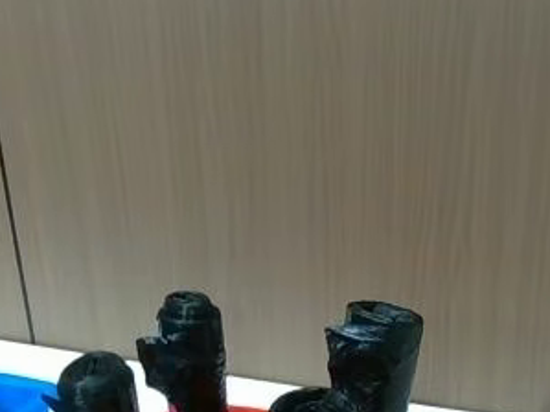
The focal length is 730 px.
<question>the spot at (251, 346) or the spot at (374, 74) nearer to camera
1: the spot at (251, 346) 2: the spot at (374, 74)</question>
<answer>2</answer>
<question>Estimate how far from the lens the spot at (333, 212) is.
1: 199.8 cm 2: 33.8 cm 3: 61.2 cm 4: 110.5 cm</question>
<answer>3</answer>
<question>Distance, the spot at (67, 129) to the spot at (374, 74)?
1: 29.2 cm 2: 61.0 cm 3: 127.3 cm 4: 265.9 cm</question>
<answer>1</answer>
<question>How much is the distance from the spot at (251, 346) to the spot at (333, 212)?
1: 7.6 cm 2: 15.9 cm</question>
<answer>2</answer>
<question>The spot at (57, 102) — depth?
1: 15.9 cm 2: 32.9 cm 3: 68.1 cm 4: 7.6 cm</question>
<answer>3</answer>
<question>Looking at this photo, what's the depth of the spot at (184, 263)?
1: 67.7 cm 2: 119.6 cm</question>
<answer>1</answer>
